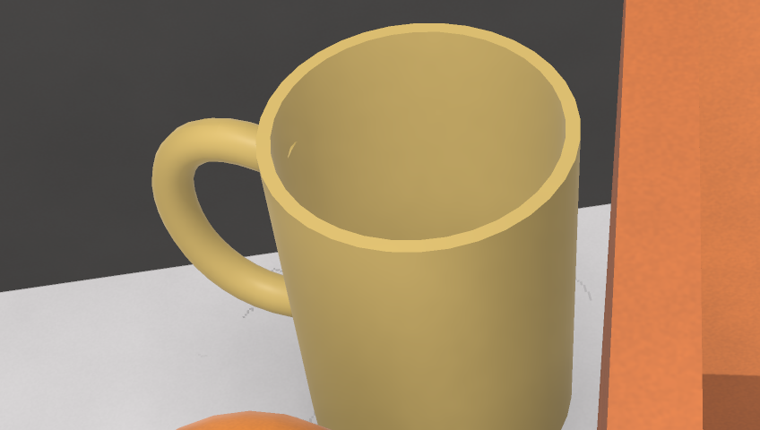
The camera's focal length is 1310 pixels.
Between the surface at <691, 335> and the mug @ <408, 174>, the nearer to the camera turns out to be the surface at <691, 335>.
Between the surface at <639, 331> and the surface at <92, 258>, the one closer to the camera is the surface at <639, 331>.
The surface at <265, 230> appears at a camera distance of 0.492 meters.
